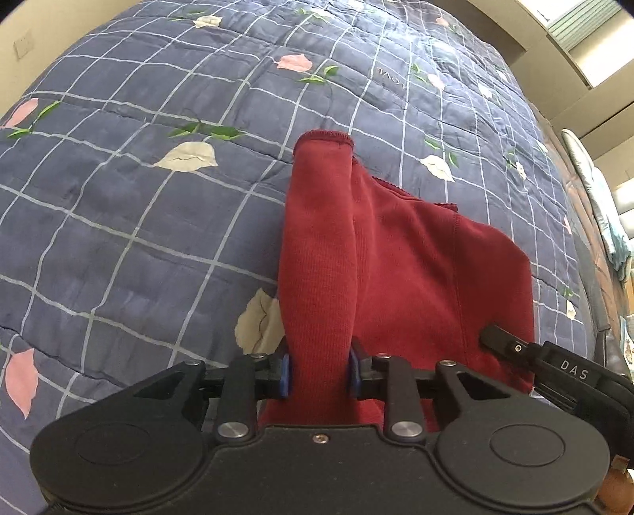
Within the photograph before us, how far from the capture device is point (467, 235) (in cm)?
22.5

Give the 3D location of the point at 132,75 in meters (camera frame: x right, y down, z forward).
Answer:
(-0.207, -0.218, 0.221)

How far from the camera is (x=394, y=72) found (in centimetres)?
39.7

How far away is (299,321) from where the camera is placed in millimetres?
134

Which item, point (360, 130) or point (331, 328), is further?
point (360, 130)

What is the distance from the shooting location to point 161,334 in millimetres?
177

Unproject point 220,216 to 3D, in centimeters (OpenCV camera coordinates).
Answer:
(-7.7, -4.5, 21.7)

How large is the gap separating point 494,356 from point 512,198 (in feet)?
1.02

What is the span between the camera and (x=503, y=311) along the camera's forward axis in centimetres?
21.4

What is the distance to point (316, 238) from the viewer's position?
0.490 ft

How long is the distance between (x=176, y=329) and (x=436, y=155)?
36.0 cm

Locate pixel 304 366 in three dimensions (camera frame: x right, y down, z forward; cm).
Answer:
(-0.7, 4.1, 12.7)

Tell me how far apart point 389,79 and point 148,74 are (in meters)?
0.34

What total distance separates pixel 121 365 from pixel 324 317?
14.4cm

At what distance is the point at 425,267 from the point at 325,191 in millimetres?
109

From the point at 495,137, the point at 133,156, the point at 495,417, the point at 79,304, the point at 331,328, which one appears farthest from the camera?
the point at 495,137

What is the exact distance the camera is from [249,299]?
206mm

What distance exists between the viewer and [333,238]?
15.1 centimetres

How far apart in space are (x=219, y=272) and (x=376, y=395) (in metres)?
0.14

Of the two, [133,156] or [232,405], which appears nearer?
[232,405]

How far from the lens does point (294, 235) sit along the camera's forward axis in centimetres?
15.1

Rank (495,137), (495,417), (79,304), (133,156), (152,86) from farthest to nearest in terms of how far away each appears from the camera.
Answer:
(495,137) → (152,86) → (133,156) → (79,304) → (495,417)

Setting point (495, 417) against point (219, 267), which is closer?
point (495, 417)
